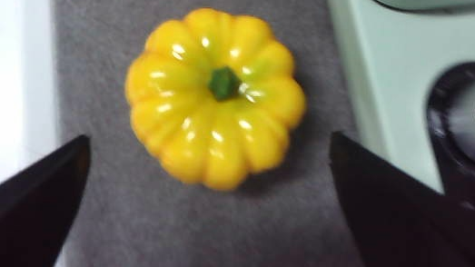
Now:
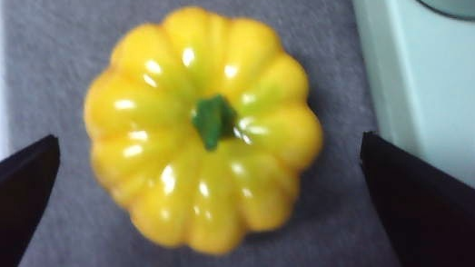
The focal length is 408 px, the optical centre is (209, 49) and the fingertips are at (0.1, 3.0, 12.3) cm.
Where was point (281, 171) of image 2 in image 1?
[274, 122]
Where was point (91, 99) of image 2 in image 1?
[131, 73]
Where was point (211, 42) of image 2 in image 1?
[221, 30]
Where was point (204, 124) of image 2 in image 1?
[216, 87]
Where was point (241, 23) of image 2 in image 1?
[242, 18]
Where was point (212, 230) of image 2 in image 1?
[224, 166]
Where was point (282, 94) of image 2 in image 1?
[273, 68]
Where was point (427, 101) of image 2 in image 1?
[381, 73]
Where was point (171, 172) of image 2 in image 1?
[193, 122]
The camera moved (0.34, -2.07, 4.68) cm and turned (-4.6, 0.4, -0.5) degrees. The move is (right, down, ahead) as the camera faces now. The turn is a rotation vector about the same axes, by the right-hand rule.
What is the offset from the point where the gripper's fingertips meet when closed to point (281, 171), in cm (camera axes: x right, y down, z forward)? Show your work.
Same point in image 1: (274, 122)
Lens distortion: small
Corrected for the turn = (274, 122) rotated by (4.6, -0.4, 0.5) degrees = (270, 89)
Parallax in y = 89 - 171 = -82 px
Pixels from centre = 89 - 49 = 40 px
Depth = (focal length * move down - pixels from centre * move ahead) / parallax = (408 * (-2.07) - 40 * 4.68) / (-82) = (-844.56 - 187.2) / (-82) = -1031.76 / (-82) = 12.6 cm
Right of the camera = (x - centre x) * depth / focal length = (281 - 209) * 12.6 / 408 = 2.2 cm
Down from the camera = (y - centre y) * depth / focal length = (171 - 49) * 12.6 / 408 = 3.8 cm
From the fingertips = (right, down, depth) - fingertips = (2.2, 3.8, 12.6) - (0.1, 3.0, 12.3) = (2.1, 0.8, 0.3) cm
Would the fingertips close on that exact spot? maybe
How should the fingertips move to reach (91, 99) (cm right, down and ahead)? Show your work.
Same point in image 1: (131, 73)
Lens distortion: small
Corrected for the turn = (131, 73) rotated by (4.6, -0.4, 0.5) degrees = (128, 40)
Parallax in y = 40 - 99 = -59 px
Pixels from centre = 40 - 49 = -9 px
Depth = (focal length * move down - pixels from centre * move ahead) / parallax = (408 * (-2.07) - (-9) * 4.68) / (-59) = (-844.56 - (-42.12)) / (-59) = -802.44 / (-59) = 13.6 cm
Right of the camera = (x - centre x) * depth / focal length = (91 - 209) * 13.6 / 408 = -3.9 cm
Down from the camera = (y - centre y) * depth / focal length = (99 - 49) * 13.6 / 408 = 1.7 cm
From the fingertips = (right, down, depth) - fingertips = (-3.9, 1.7, 13.6) - (0.1, 3.0, 12.3) = (-4.0, -1.3, 1.3) cm
Would the fingertips close on that exact spot? no
